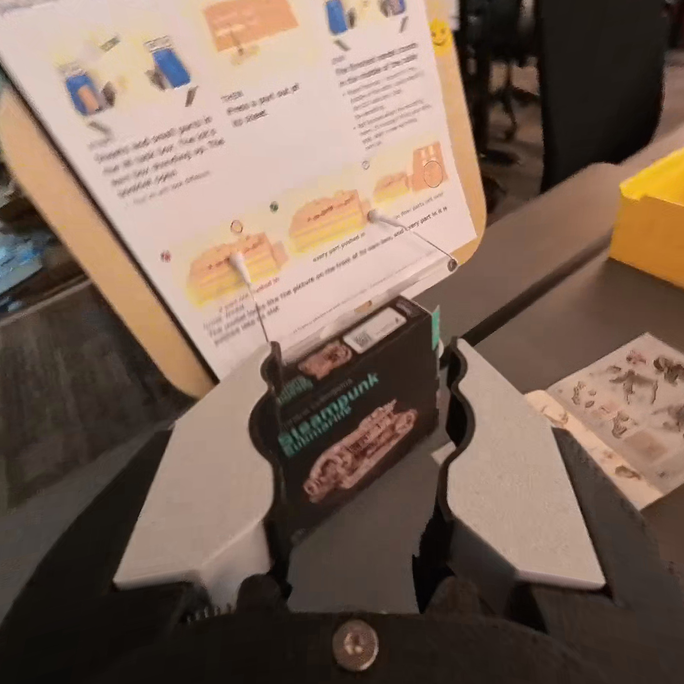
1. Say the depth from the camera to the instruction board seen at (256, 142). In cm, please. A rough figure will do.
29 centimetres
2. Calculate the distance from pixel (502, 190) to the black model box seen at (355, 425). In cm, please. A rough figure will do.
232 centimetres
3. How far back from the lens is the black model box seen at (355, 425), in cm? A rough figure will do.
29 centimetres
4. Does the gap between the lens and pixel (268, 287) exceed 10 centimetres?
yes
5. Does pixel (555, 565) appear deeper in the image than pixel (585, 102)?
no
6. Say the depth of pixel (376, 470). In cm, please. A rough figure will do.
36 centimetres
